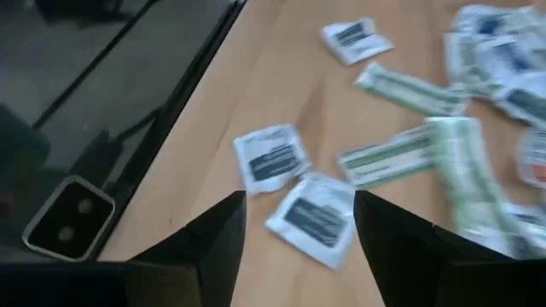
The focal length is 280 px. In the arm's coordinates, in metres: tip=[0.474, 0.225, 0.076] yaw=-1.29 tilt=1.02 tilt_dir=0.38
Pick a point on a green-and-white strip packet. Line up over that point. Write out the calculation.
Green-and-white strip packet: at (435, 101)
Where the gripper would land: (315, 258)
Gap right in the picture: about 0.108 m
Gap up in the picture: about 0.120 m
Picture right, in the arm's axes = (cos(yaw), sin(yaw)) = (cos(-1.29), sin(-1.29)) = (0.277, -0.961)
Picture up, in the arm's axes = (-sin(yaw), cos(yaw)) = (0.961, 0.277)
Move = gap right * picture right + gap up * picture up = 0.108 * (0.277, -0.961) + 0.120 * (0.961, 0.277) = (0.145, -0.071) m
Goal = tip + move = (0.474, 0.225) + (0.145, -0.071) = (0.619, 0.154) m
Length of the move = sqrt(0.145^2 + (-0.071)^2) = 0.161 m
Lined up before the move (within 0.02 m)? 0.161 >= 0.02, so no
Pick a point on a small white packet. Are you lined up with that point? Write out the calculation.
Small white packet: at (311, 220)
Where the gripper would land: (315, 258)
Gap right in the picture: about 0.000 m
Gap up in the picture: about 0.025 m
Picture right, in the arm's axes = (cos(yaw), sin(yaw)) = (cos(-1.29), sin(-1.29)) = (0.277, -0.961)
Picture up, in the arm's axes = (-sin(yaw), cos(yaw)) = (0.961, 0.277)
Move = gap right * picture right + gap up * picture up = 0.000 * (0.277, -0.961) + 0.025 * (0.961, 0.277) = (0.024, 0.007) m
Goal = tip + move = (0.474, 0.225) + (0.024, 0.007) = (0.498, 0.232) m
Length of the move = sqrt(0.024^2 + 0.007^2) = 0.025 m
Lined up (within 0.02 m)? 0.025 >= 0.02, so no
